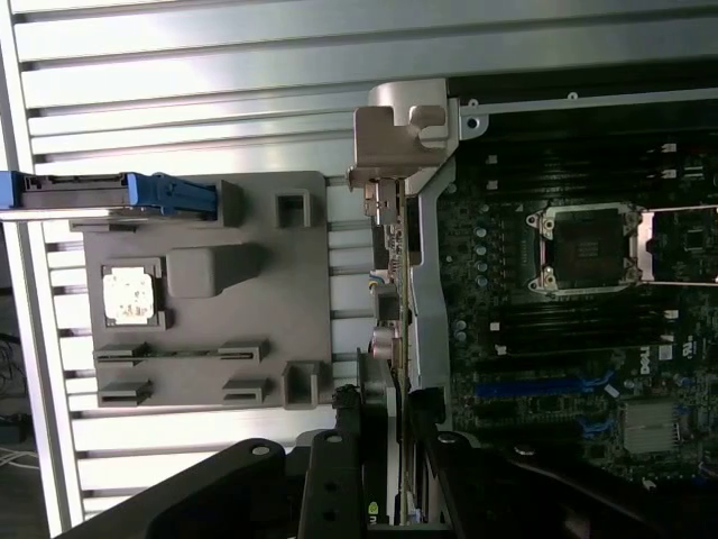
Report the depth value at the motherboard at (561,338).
Roughly 14.8 in
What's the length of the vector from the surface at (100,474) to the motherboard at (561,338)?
Roughly 17.6 in
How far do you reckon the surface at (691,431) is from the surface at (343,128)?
Roughly 16.0 in
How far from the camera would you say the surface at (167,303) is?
Roughly 15.6 in
